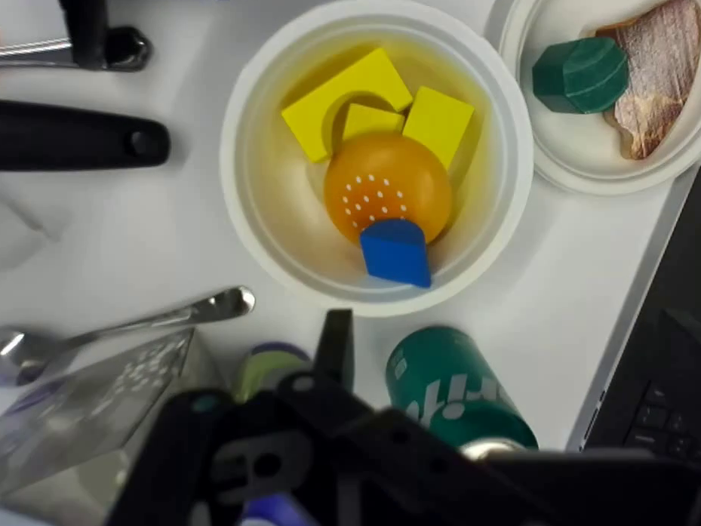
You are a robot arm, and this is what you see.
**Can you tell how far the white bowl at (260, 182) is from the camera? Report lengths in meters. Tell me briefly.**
I'd say 0.281 metres.

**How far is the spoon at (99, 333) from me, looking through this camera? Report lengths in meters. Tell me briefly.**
Depth: 0.345 metres.

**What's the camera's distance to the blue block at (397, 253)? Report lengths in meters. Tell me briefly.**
Depth: 0.281 metres.

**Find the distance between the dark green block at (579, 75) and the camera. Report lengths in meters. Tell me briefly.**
That's 0.285 metres.

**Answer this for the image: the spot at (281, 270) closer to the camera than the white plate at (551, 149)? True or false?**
true

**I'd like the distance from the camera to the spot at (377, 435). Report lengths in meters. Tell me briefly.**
The spot at (377, 435) sits about 0.092 metres away.

